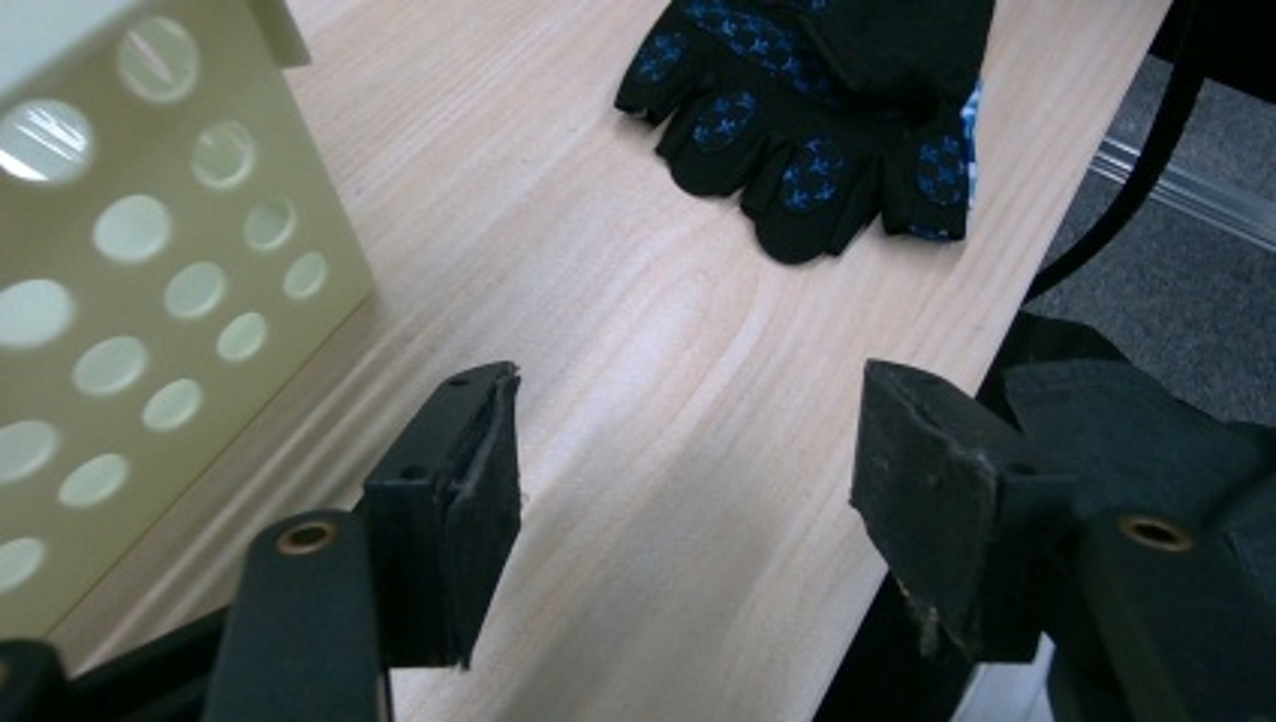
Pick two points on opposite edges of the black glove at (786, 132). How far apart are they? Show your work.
Physical size: about 7.4 cm
Edge pixels: (666, 132), (973, 132)
Apparent size = 973 - 666 = 307 px
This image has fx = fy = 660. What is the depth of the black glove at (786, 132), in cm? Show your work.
Distance from the camera = focal length * physical size / apparent size = 660 * 7.4 / 307 = 15.9 cm
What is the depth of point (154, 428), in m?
0.104
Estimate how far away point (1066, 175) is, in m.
0.169
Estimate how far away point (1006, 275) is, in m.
0.153
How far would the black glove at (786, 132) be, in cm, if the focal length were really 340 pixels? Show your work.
Distance from the camera = focal length * physical size / apparent size = 340 * 7.4 / 307 = 8.2 cm
